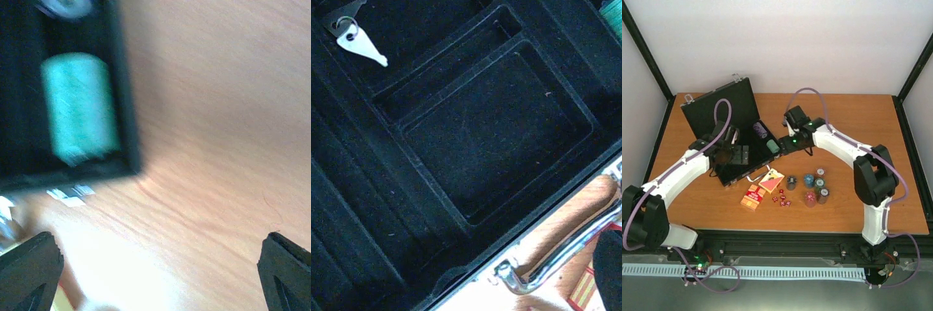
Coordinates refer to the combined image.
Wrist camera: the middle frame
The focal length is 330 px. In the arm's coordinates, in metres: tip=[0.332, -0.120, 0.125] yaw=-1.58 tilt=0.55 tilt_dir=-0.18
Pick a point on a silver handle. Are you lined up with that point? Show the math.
Silver handle: at (580, 243)
Where the gripper would land: (427, 209)
Error right in the picture ≈ 0.094 m
Error up in the picture ≈ -0.022 m
Picture right, in the arm's axes = (cos(yaw), sin(yaw)) = (cos(-1.58), sin(-1.58)) = (-0.009, -1.000)
Picture up, in the arm's axes = (-sin(yaw), cos(yaw)) = (1.000, -0.009)
Move = error right × picture right + error up × picture up = 0.094 × (-0.009, -1.000) + (-0.022) × (1.000, -0.009) = (-0.023, -0.094) m
New position = tip + move = (0.332, -0.120) + (-0.023, -0.094) = (0.309, -0.214) m
Length of the move = √((-0.023)² + (-0.094)²) = 0.097 m
Lined up (within 0.02 m)? 0.097 ≥ 0.02, so no
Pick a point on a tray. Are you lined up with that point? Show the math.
Tray: at (496, 126)
Where the gripper would land: (427, 209)
Error right in the picture ≈ 0.043 m
Error up in the picture ≈ 0.049 m
Picture right, in the arm's axes = (cos(yaw), sin(yaw)) = (cos(-1.58), sin(-1.58)) = (-0.009, -1.000)
Picture up, in the arm's axes = (-sin(yaw), cos(yaw)) = (1.000, -0.009)
Move = error right × picture right + error up × picture up = 0.043 × (-0.009, -1.000) + 0.049 × (1.000, -0.009) = (0.049, -0.043) m
New position = tip + move = (0.332, -0.120) + (0.049, -0.043) = (0.381, -0.163) m
Length of the move = √(0.049² + (-0.043)²) = 0.065 m
Lined up (within 0.02 m)? 0.065 ≥ 0.02, so no
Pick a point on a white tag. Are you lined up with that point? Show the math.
White tag: at (354, 37)
Where the gripper would land: (427, 209)
Error right in the picture ≈ -0.045 m
Error up in the picture ≈ 0.104 m
Picture right, in the arm's axes = (cos(yaw), sin(yaw)) = (cos(-1.58), sin(-1.58)) = (-0.009, -1.000)
Picture up, in the arm's axes = (-sin(yaw), cos(yaw)) = (1.000, -0.009)
Move = error right × picture right + error up × picture up = -0.045 × (-0.009, -1.000) + 0.104 × (1.000, -0.009) = (0.104, 0.044) m
New position = tip + move = (0.332, -0.120) + (0.104, 0.044) = (0.436, -0.076) m
Length of the move = √(0.104² + 0.044²) = 0.113 m
Lined up (within 0.02 m)? 0.113 ≥ 0.02, so no
